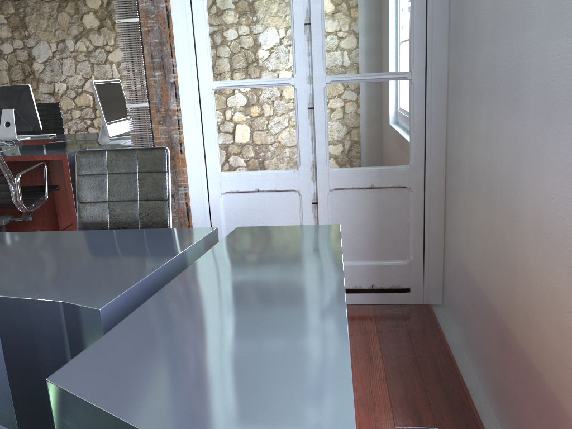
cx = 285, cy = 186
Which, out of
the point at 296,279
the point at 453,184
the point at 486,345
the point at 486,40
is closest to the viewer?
the point at 296,279

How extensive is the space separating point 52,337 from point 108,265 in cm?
27

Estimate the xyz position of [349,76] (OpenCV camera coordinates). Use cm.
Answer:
(30, -52, 234)

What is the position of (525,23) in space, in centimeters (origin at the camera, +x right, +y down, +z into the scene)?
(67, -46, 138)

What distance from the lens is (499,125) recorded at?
1.62 meters

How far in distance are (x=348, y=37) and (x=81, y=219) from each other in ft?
4.82

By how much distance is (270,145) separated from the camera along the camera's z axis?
246cm

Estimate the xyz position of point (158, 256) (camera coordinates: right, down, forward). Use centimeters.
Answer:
(-41, 22, 158)

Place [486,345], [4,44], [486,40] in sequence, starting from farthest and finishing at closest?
1. [4,44]
2. [486,345]
3. [486,40]

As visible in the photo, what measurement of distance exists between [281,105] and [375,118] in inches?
18.1

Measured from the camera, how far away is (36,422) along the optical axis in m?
1.42

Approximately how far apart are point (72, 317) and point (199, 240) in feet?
1.71

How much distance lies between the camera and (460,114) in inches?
83.2

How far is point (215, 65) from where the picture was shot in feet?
7.83

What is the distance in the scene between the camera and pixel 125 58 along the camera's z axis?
2383 millimetres

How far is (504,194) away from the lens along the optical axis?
1595mm

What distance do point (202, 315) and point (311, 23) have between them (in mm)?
1577

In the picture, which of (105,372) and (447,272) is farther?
(447,272)

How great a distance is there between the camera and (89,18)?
5.29 m

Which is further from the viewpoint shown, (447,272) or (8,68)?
(8,68)

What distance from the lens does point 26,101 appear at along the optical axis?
4384 millimetres

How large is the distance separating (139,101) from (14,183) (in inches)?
51.4
